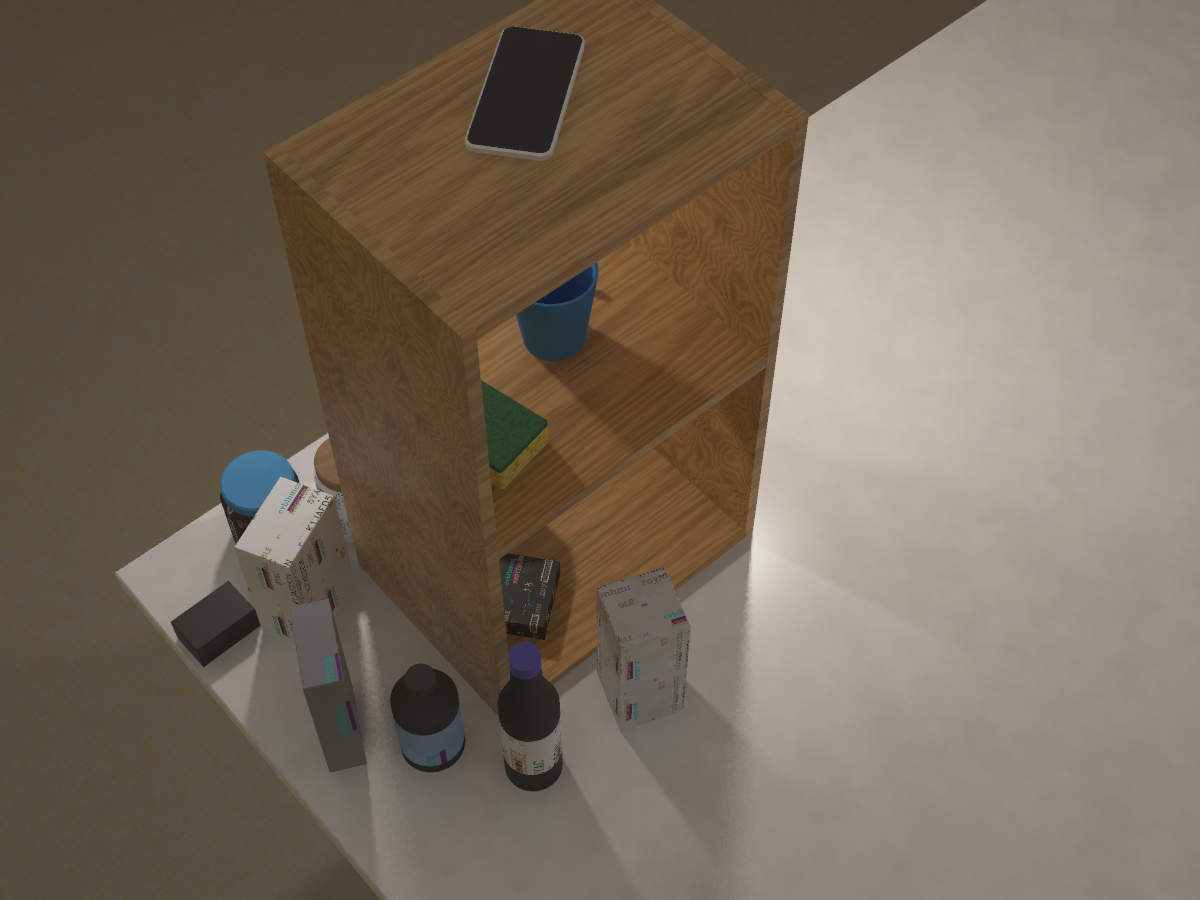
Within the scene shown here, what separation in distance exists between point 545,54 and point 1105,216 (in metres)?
1.042

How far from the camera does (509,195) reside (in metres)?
1.285

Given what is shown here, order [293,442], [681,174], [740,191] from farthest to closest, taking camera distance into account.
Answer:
[293,442]
[740,191]
[681,174]

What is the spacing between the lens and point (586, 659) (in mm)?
1754

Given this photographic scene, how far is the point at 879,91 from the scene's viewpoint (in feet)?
7.465

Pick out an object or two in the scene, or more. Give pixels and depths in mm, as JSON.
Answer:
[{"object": "box", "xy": [294, 555], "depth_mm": 1631}]

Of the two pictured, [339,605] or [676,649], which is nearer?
[676,649]

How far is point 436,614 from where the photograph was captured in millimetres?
1683

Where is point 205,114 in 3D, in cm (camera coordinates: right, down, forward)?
(-77.7, -66.1, 321.4)

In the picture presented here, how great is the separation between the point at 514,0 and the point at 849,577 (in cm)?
198.5

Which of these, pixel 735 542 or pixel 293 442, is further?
pixel 293 442

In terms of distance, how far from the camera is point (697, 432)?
5.869 feet

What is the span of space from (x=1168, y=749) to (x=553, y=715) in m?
0.649

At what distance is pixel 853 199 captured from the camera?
2154 mm

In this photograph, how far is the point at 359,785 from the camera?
5.478ft

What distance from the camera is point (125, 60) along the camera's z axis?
130.22 inches

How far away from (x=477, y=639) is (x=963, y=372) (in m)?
0.729

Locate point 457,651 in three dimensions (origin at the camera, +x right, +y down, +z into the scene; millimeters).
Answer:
(-148, 210, 1699)
